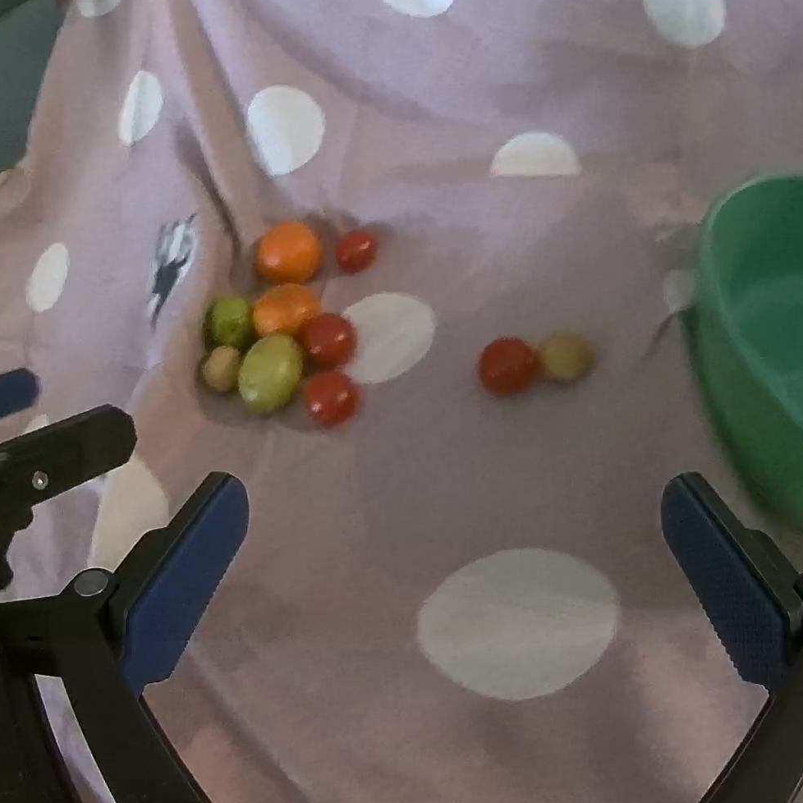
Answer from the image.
If the frame were rotated by one half-turn, where would the green fruit seen at (x=273, y=365) sit relative to the red tomato seen at (x=510, y=365), left or right?
right
To list the green fruit seen at (x=273, y=365) ahead of the red tomato seen at (x=510, y=365) when naming things across the image from one edge to the other, which edge, left or right, do you begin at?
left
